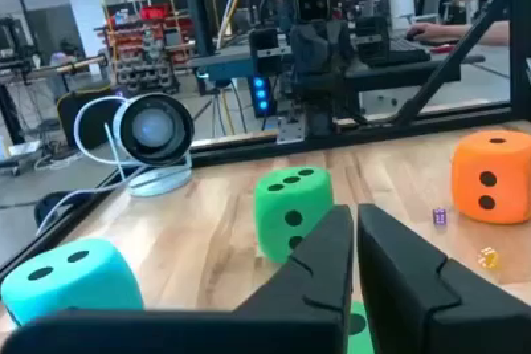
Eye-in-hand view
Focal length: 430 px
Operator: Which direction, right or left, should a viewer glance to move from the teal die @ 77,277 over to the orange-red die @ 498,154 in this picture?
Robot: Right.
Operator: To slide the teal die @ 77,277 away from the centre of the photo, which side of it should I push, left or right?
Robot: Right.
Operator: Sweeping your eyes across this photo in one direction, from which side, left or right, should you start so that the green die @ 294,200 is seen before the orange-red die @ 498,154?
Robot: Left.
